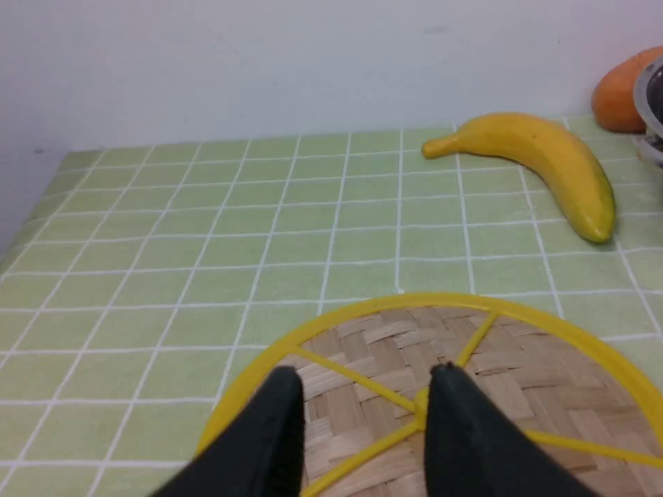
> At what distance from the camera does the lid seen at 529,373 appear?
11.6 inches
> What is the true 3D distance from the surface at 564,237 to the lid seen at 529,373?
5.5 inches
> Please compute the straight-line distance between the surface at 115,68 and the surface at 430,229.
12.3 inches
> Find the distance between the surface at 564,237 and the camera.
15.9 inches
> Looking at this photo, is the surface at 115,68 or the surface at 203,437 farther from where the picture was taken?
the surface at 115,68
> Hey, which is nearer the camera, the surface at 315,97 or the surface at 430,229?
the surface at 430,229
